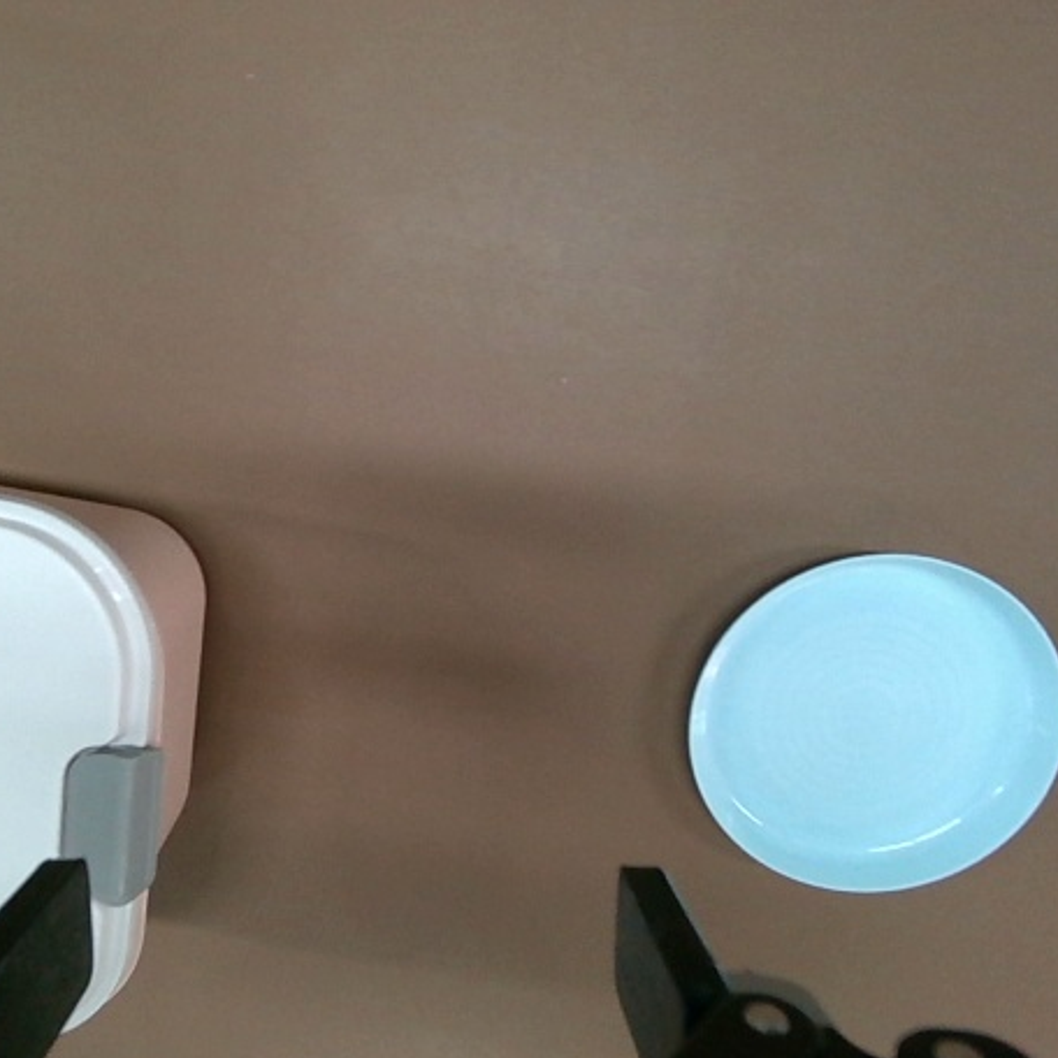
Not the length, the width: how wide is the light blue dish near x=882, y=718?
approx. 18.4 centimetres
